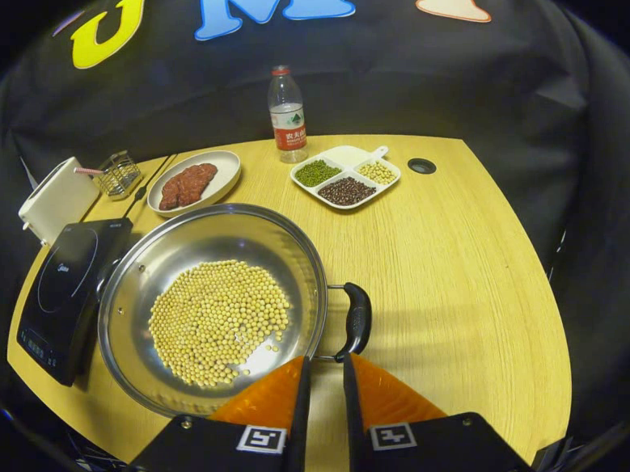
Where along the depth axis is the steel pot at (x=158, y=254), counting from the camera? (in cm) Write numbers in words.

thirty centimetres

How much distance separates the camera from pixel (x=302, y=150)? (in cm) Write numbers in words.

forty-nine centimetres

Depth of pixel (x=413, y=300) from the viewer? (in cm) Write numbers in words.

twenty-seven centimetres

Need to know how much deeper pixel (x=274, y=152) is than pixel (x=107, y=237). (in cm) Write numbers in words.

twenty-two centimetres

Tell me if pixel (x=481, y=290) is beyond 10 centimetres from the camera.

yes

Is it the case that pixel (x=340, y=174) lies farther from the camera than pixel (x=334, y=152)?

no

